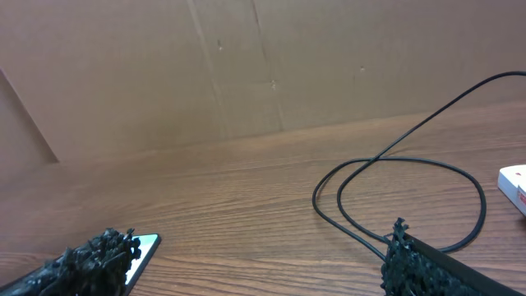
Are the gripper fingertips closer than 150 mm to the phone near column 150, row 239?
nope

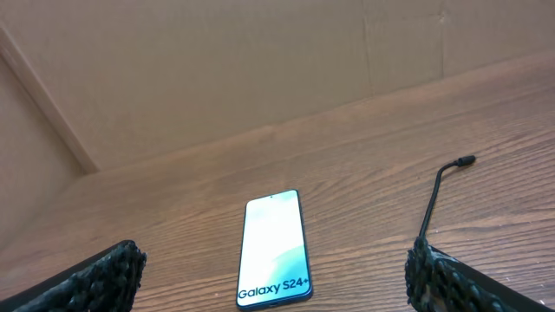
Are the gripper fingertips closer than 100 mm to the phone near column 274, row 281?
nope

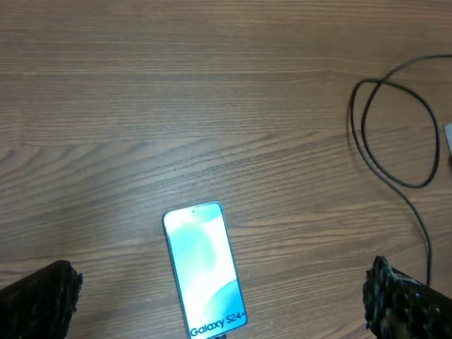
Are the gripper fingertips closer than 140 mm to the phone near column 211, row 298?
nope

